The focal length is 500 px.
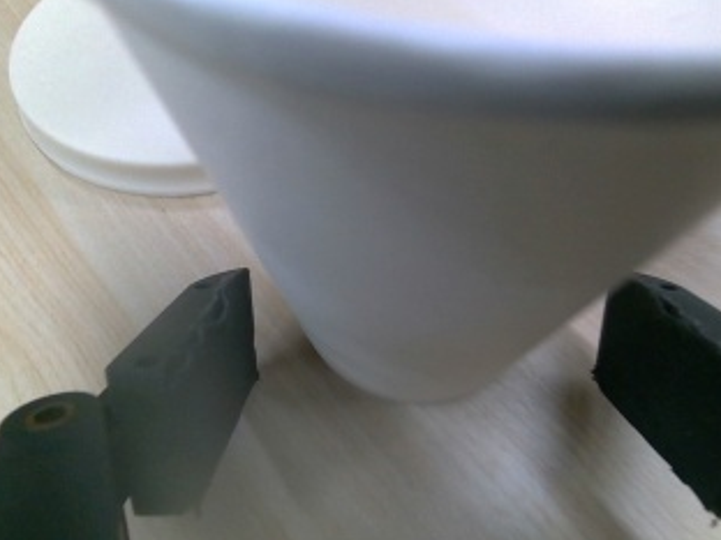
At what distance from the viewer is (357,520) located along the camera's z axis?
0.304 ft

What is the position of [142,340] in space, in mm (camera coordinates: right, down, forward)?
(-29, 9, 69)

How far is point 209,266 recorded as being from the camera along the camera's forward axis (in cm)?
12.1

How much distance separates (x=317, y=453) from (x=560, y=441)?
49mm

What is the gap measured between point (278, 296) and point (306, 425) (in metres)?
0.03

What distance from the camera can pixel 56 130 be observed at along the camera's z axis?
13.0 centimetres

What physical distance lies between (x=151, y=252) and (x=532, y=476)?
0.322 feet

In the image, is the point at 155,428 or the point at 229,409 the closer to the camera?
the point at 155,428

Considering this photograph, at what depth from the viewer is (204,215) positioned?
128 mm

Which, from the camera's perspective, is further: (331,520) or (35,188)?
(35,188)

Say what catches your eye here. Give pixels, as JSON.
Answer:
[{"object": "white paper cup", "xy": [449, 190]}]

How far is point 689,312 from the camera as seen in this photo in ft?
0.23

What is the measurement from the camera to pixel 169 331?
70 mm

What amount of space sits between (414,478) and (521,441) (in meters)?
0.02

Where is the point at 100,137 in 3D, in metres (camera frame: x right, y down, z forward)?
(-0.065, -0.033, 0.128)

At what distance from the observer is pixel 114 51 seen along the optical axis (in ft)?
0.47

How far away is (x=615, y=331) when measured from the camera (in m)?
0.08

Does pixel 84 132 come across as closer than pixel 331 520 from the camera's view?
No
